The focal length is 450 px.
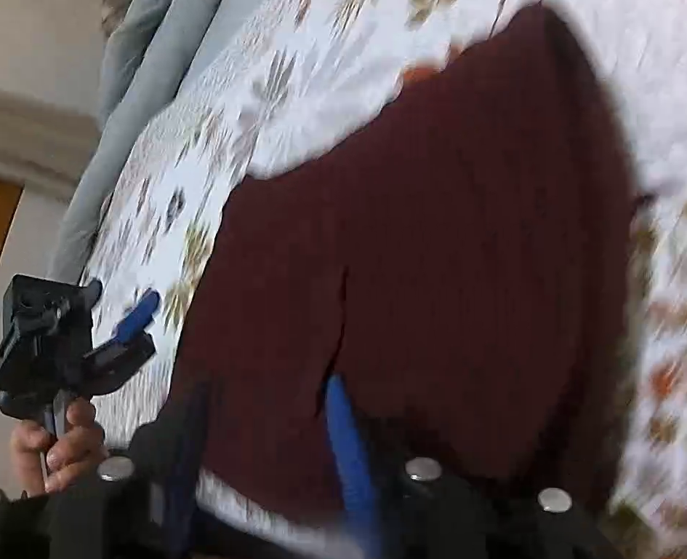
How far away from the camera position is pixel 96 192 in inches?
42.31

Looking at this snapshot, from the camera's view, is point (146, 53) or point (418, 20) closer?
point (418, 20)

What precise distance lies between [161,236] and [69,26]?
1.913 metres

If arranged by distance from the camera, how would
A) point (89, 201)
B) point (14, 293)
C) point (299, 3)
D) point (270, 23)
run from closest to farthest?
point (14, 293) → point (299, 3) → point (270, 23) → point (89, 201)

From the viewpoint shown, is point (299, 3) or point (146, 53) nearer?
point (299, 3)

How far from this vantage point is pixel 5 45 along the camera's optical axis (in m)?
1.437

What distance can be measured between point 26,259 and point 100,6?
56.79 inches

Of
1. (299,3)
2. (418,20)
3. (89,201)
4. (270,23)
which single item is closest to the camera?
(418,20)

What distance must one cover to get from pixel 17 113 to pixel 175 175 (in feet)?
4.503

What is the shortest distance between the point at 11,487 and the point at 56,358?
5.344 feet

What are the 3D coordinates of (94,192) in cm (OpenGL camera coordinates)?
(-68.0, 24.5, -107.2)

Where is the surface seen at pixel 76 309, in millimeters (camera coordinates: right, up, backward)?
(-196, -23, -287)

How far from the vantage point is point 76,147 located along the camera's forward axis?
1.621m

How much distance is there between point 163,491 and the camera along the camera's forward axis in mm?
66

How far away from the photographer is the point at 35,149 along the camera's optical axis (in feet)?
4.908

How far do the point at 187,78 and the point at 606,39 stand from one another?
3.523ft

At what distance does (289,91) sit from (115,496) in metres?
0.433

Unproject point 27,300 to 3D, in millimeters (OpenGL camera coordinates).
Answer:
(-294, -21, -340)

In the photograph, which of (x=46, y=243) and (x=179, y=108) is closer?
(x=179, y=108)

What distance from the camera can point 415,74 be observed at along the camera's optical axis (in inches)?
10.68

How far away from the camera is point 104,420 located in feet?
2.250

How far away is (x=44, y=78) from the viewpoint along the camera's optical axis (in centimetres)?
159.3

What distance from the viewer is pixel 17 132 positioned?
4.722ft
